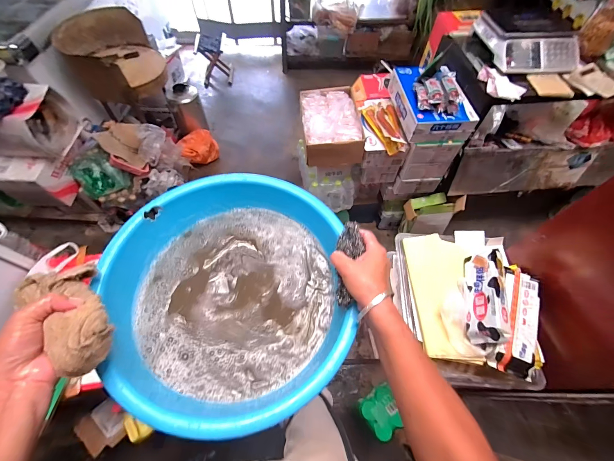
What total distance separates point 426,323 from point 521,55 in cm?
119.4

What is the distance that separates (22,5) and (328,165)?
91.73 inches

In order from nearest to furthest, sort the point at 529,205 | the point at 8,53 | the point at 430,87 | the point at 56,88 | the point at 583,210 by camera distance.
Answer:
the point at 583,210
the point at 430,87
the point at 8,53
the point at 56,88
the point at 529,205

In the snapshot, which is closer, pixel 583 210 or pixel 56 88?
pixel 583 210

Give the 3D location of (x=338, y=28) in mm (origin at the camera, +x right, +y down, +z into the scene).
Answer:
(264, -1692, 2277)

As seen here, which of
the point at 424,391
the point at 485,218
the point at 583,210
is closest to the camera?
the point at 424,391

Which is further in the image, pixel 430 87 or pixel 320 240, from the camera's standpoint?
pixel 430 87

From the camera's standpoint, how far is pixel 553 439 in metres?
0.483

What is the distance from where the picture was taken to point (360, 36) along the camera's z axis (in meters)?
2.360

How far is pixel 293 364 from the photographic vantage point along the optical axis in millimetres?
407

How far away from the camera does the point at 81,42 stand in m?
1.455

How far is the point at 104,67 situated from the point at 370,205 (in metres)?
1.564

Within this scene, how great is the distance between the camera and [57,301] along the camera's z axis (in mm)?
300

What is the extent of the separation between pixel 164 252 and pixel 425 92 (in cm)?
111.2

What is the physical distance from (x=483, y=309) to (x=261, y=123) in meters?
2.204

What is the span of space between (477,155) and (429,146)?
31.2cm

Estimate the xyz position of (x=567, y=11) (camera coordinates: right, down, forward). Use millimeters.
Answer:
(1779, -1496, 1859)

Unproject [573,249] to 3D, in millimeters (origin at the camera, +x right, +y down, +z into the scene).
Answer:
(657, 48, 669)

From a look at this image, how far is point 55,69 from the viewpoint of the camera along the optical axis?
139.8cm

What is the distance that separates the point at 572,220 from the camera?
0.638 meters

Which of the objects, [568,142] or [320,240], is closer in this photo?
[320,240]

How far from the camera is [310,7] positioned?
7.447ft

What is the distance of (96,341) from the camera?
0.282m
